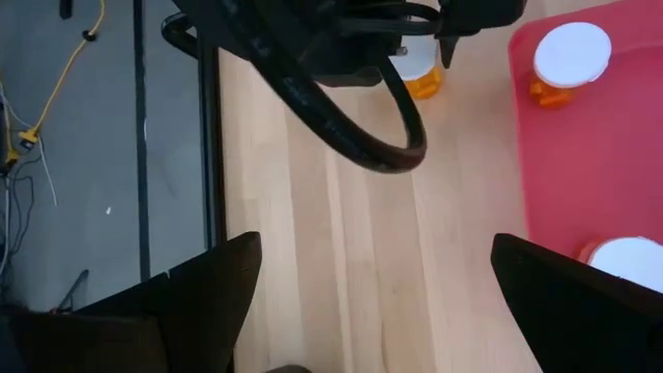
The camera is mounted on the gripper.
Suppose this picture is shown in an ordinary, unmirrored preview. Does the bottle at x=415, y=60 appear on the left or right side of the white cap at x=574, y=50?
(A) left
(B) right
(A) left
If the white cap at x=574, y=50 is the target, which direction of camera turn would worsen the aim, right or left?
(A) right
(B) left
(B) left
